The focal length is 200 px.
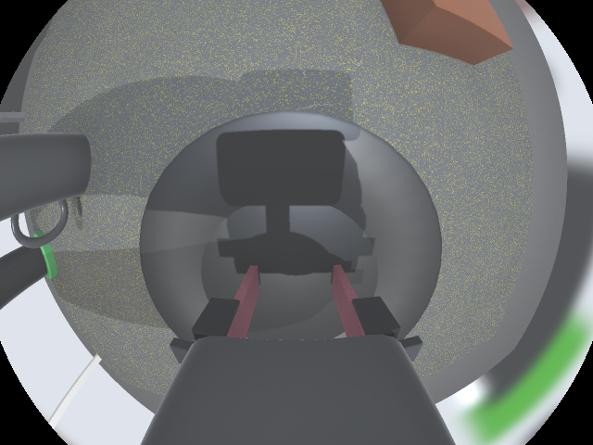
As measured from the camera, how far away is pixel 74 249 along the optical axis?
145 millimetres

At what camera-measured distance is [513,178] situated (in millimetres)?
126

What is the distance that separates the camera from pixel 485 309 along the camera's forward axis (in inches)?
6.90

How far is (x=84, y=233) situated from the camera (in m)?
0.138

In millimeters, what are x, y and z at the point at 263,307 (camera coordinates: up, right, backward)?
(-70, -27, -152)

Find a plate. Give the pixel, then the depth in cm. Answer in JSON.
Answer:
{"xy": [289, 225], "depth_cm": 13.4}

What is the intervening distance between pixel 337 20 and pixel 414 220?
0.165m

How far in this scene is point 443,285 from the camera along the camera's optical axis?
156 millimetres

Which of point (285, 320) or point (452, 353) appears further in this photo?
point (452, 353)

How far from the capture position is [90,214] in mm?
133

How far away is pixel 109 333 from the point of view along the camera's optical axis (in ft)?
0.605

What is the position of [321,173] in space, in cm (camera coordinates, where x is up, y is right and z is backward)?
(3.0, 1.6, -11.9)

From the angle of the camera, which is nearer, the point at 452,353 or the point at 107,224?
the point at 107,224

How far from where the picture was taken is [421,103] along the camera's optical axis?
113 mm

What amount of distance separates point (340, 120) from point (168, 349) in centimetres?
30.1

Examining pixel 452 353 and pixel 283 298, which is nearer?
pixel 283 298

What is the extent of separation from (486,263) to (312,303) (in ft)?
0.692

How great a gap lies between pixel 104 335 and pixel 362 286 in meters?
0.419
